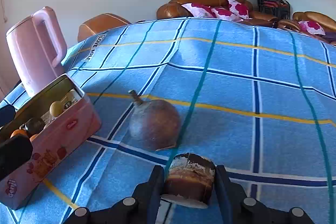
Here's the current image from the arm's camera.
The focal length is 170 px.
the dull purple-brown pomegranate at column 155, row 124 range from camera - 13.3 centimetres
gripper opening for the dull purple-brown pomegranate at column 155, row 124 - 4.6 centimetres
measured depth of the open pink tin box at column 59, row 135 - 14.3 centimetres
